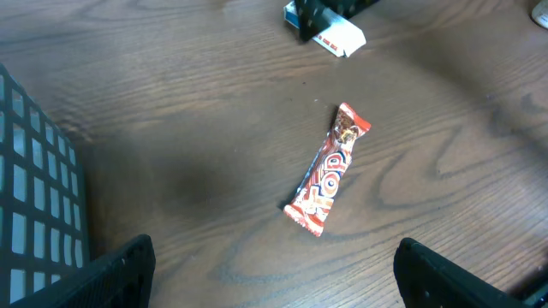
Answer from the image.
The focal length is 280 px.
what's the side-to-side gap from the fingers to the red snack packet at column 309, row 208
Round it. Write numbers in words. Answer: Right: four centimetres
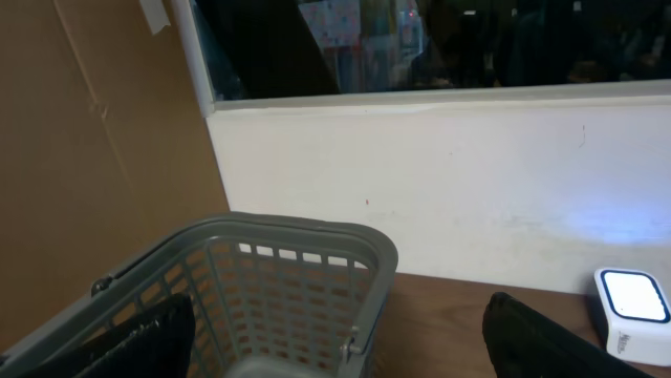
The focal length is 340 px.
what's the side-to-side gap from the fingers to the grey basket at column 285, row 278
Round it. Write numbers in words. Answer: Left: seven centimetres
